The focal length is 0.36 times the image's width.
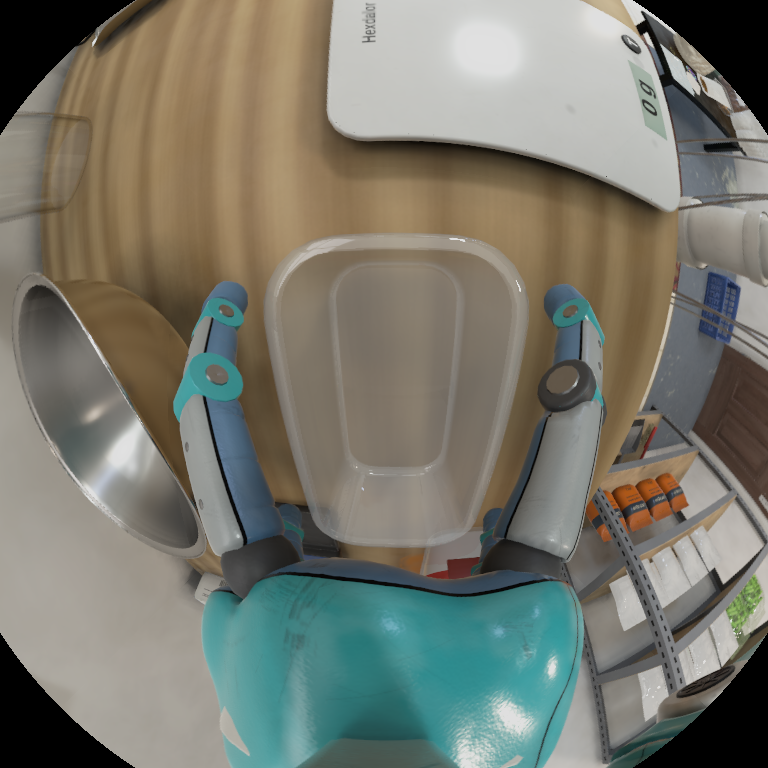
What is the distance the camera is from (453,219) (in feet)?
0.389

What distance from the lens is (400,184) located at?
0.366 feet

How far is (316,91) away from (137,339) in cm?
15.3

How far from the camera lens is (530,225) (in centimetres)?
11.6

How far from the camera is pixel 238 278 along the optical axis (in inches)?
5.36

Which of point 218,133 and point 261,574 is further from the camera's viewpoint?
point 218,133

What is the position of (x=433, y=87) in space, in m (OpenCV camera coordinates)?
(0.023, -0.135, 0.072)

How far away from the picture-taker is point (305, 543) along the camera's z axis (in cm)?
25.2

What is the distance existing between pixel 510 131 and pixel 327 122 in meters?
0.091

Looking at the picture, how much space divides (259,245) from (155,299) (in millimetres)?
95

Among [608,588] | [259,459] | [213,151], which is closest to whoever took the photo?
[213,151]

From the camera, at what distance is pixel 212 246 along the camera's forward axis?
0.127 metres

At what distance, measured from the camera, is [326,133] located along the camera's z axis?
0.098 m

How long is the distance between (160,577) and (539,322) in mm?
636

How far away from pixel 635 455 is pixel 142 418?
2.126m

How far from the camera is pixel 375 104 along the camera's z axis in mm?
78

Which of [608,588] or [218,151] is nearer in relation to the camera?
[218,151]

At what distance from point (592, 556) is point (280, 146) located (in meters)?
1.536

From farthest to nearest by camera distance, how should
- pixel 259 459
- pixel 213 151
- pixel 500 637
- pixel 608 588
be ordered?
pixel 608 588, pixel 259 459, pixel 213 151, pixel 500 637

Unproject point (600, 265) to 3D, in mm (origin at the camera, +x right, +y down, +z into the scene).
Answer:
(131, -72, 119)

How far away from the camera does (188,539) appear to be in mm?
128

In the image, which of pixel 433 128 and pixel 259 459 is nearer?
pixel 433 128

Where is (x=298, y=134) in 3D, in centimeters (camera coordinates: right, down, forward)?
(-4.5, -13.1, 9.8)
